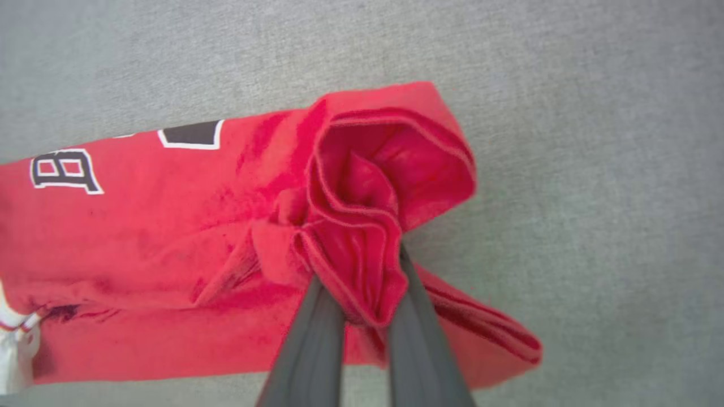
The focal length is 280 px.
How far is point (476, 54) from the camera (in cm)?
13.0
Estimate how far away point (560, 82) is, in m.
0.122
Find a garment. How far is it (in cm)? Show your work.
Pixel: (170, 225)
Endpoints: (225, 120), (254, 371)
Apparent size = sqrt((254 - 225)^2 + (371 - 120)^2) = 253 px
Real size: about 13.6 cm
Depth = focal length * real size / apparent size = 280 * 13.6 / 253 = 15.1 cm
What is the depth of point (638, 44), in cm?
11.7
